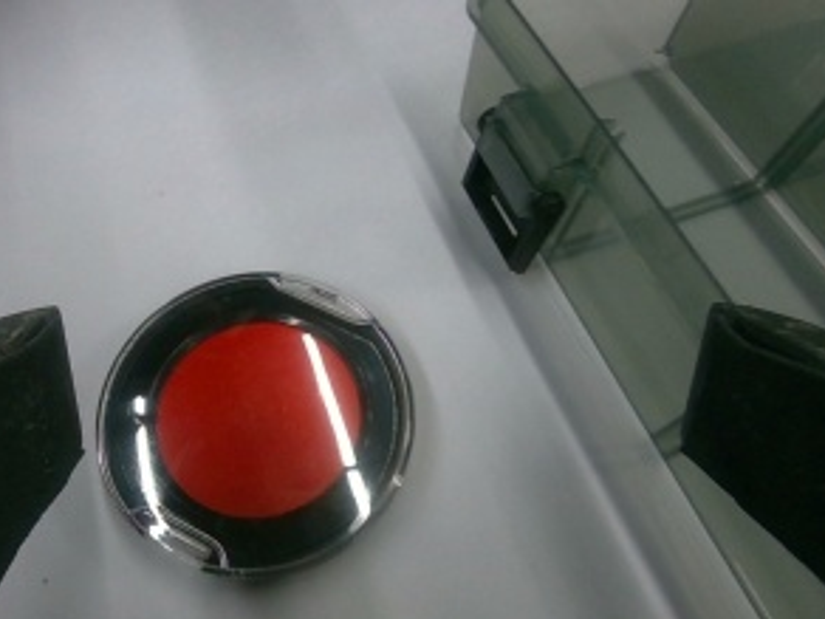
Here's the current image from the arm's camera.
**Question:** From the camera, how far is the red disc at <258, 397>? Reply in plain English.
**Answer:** The camera sees the red disc at <258, 397> at a depth of 12.1 centimeters.

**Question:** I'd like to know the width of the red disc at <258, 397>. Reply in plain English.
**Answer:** The width across the red disc at <258, 397> works out to 3.9 centimeters.

